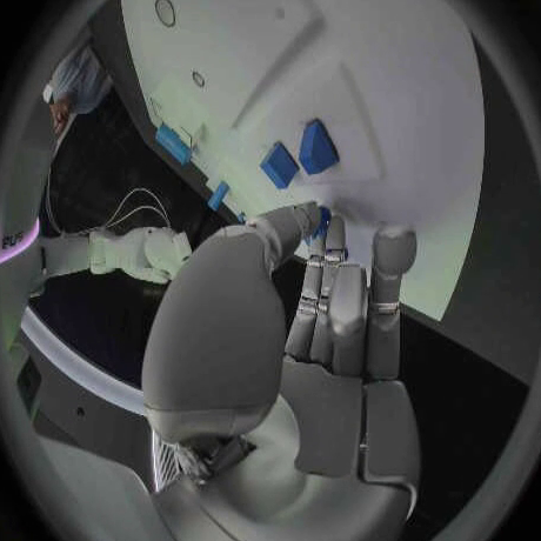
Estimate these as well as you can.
In camera coordinates, the point at (x=231, y=128) has a depth of 11 cm.
Ranking the point at (x=234, y=132) and the point at (x=300, y=126) by depth, the farther comes out as the point at (x=234, y=132).
As for the point at (x=352, y=107) and the point at (x=195, y=147), the farther away is the point at (x=195, y=147).
From where the picture was taken, the point at (x=221, y=122) is about 11 cm away.
Going straight from the point at (x=231, y=128) to the point at (x=352, y=107) covers 10 cm.
In camera coordinates, the point at (x=395, y=214) has a depth of 8 cm.
A string stretched from the point at (x=395, y=214) to the point at (x=195, y=147) would measure 27 cm.
